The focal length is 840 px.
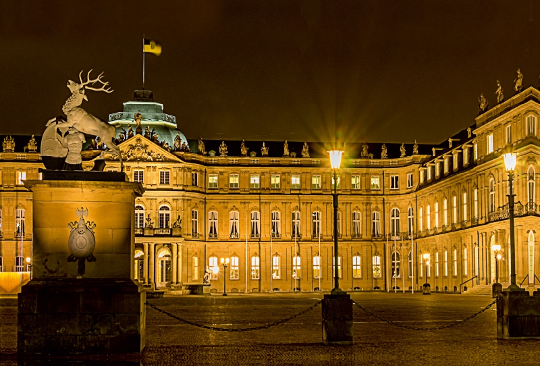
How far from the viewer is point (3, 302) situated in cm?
4494

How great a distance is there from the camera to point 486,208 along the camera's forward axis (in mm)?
62688

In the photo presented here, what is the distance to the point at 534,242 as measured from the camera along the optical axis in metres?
55.6

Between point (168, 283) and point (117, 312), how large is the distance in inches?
2311

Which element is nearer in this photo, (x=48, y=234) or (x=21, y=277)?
(x=48, y=234)

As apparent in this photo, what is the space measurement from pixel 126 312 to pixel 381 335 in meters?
8.17

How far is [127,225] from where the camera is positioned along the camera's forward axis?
1873 cm

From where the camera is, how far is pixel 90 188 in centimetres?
1867

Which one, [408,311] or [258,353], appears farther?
[408,311]

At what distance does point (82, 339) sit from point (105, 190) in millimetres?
3266

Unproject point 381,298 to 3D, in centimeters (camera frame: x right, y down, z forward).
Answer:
(759, 791, 5759)

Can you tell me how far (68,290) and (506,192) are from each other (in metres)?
45.7

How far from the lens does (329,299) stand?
68.2 ft

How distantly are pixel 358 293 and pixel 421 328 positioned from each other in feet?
165

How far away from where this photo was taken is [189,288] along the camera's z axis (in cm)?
7088

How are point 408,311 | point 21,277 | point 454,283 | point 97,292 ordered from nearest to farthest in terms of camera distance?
point 97,292
point 408,311
point 21,277
point 454,283

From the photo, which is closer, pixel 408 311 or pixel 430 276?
pixel 408 311

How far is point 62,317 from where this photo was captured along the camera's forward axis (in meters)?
18.2

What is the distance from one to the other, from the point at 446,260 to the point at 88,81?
5876 cm

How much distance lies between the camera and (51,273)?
60.4ft

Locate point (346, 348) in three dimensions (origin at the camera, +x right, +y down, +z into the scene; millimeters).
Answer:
(1792, 3875, 19703)

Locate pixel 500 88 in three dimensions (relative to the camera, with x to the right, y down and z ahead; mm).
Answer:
(16569, -6817, 60562)

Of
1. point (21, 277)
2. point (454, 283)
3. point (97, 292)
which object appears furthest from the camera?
point (454, 283)
